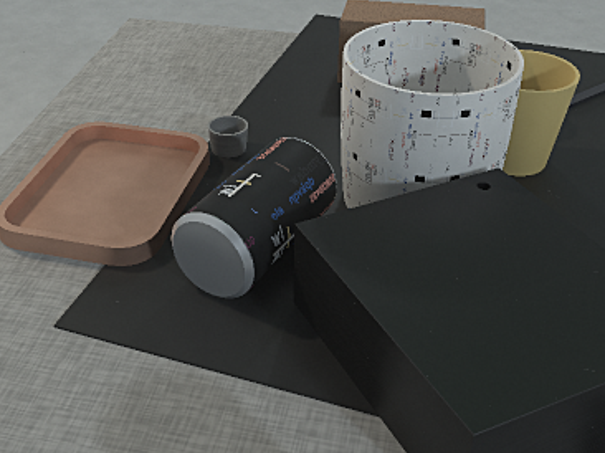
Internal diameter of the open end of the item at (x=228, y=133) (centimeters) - 3.1 centimetres
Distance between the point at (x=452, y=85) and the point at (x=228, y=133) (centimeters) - 19.5 centimetres
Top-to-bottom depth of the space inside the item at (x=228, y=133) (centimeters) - 2.0 centimetres
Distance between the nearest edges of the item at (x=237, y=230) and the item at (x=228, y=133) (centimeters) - 6.8 centimetres
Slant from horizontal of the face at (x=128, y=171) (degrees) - 0°
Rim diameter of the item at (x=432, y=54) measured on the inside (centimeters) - 12.1 centimetres
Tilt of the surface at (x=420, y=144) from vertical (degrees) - 1°
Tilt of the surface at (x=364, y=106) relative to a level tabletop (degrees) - 89°
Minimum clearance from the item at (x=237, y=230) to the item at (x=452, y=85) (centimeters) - 1.5 centimetres
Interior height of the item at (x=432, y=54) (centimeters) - 11.6 centimetres
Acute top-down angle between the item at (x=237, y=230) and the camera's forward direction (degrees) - 29°
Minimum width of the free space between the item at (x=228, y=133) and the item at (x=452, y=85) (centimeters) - 9.2 centimetres
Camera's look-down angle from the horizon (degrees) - 36°
